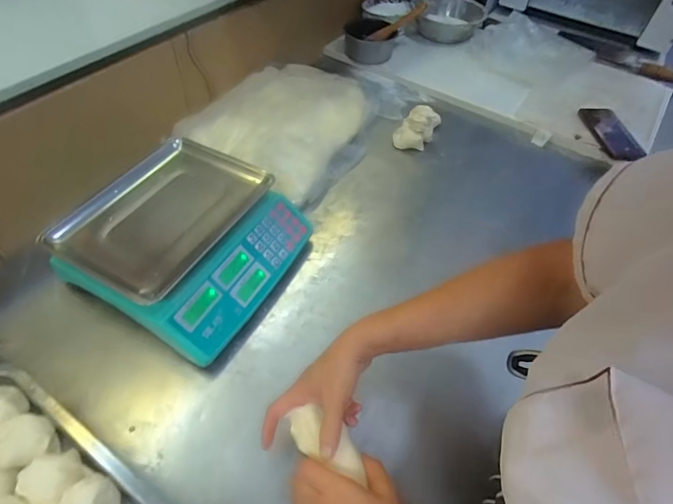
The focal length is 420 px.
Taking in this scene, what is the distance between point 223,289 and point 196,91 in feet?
1.508

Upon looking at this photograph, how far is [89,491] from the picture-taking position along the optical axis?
392 millimetres

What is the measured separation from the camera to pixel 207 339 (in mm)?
536

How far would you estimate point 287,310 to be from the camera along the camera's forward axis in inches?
24.39

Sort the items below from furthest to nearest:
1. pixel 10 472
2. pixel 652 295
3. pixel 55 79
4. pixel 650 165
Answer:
1. pixel 55 79
2. pixel 10 472
3. pixel 650 165
4. pixel 652 295

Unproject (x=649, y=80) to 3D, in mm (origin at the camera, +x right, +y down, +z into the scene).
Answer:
(689, -378, 916)

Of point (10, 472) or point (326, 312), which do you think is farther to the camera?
point (326, 312)

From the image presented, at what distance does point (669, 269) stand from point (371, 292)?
45.5 cm

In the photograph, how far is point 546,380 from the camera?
0.244 metres

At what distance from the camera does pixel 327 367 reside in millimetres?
436

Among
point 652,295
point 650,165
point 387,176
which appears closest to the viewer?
point 652,295

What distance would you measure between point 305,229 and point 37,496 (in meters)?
0.453

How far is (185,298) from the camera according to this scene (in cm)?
53.4

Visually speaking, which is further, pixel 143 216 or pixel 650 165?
pixel 143 216

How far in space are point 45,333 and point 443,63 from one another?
0.937m

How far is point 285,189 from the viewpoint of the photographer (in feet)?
2.394

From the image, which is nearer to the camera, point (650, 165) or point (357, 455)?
point (650, 165)

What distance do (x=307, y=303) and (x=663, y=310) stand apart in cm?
47.7

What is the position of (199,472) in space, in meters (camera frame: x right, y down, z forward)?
(-0.154, 0.249, 0.470)

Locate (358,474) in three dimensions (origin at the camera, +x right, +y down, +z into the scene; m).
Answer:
(0.022, 0.223, 0.418)

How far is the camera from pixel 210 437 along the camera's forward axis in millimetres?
496

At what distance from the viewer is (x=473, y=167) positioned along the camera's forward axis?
0.806 m

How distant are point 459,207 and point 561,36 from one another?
49.8cm
